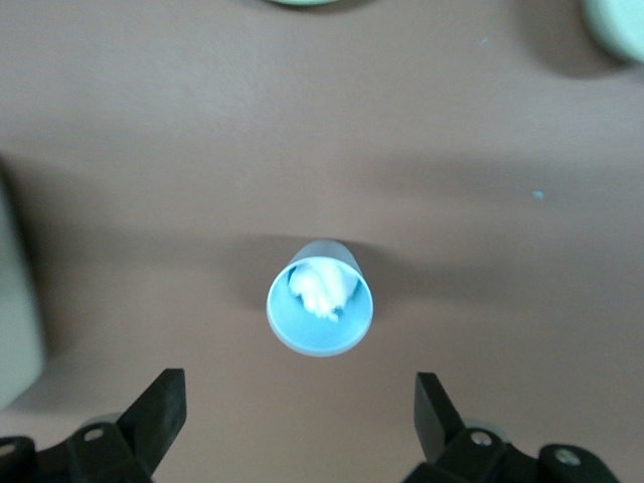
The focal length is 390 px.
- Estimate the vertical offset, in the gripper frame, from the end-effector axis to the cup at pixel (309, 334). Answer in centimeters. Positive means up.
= -2
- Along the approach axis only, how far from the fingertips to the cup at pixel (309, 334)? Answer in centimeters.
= 14
